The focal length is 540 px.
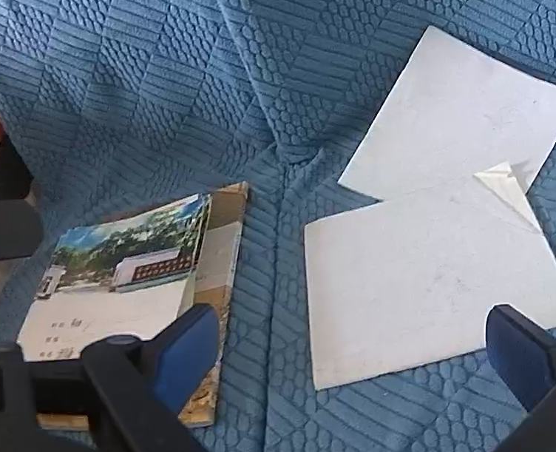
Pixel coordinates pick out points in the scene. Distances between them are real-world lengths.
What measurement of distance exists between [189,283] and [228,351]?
2.38 inches

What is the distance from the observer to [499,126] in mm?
461

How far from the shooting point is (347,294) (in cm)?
40.5

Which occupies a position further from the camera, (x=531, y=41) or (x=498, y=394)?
(x=531, y=41)

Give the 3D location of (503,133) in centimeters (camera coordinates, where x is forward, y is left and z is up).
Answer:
(45.5, -19.9, 8.2)

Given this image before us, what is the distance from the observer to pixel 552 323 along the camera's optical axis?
0.322 metres

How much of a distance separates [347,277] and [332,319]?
0.128ft

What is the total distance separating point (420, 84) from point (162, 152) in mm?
296

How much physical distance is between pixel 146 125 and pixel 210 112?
8.2 centimetres

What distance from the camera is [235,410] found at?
0.372 m

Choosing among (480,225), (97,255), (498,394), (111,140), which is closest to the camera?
(498,394)

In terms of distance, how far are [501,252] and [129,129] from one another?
42.4 cm

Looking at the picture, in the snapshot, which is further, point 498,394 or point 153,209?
point 153,209

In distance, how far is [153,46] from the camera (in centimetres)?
52.7

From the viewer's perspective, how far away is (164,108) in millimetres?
576

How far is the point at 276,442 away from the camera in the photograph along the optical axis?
0.342 metres

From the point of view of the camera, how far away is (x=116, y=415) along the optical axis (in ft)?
0.240

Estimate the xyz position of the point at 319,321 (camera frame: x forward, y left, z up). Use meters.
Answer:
(0.398, -0.029, -0.070)

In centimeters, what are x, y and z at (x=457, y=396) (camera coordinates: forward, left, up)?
(31.6, -10.8, -10.8)

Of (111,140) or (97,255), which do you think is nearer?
(97,255)

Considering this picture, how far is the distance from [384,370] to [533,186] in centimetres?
19.5

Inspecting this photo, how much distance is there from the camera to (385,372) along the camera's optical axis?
0.348m

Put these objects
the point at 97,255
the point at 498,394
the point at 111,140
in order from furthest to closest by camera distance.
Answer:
1. the point at 111,140
2. the point at 97,255
3. the point at 498,394
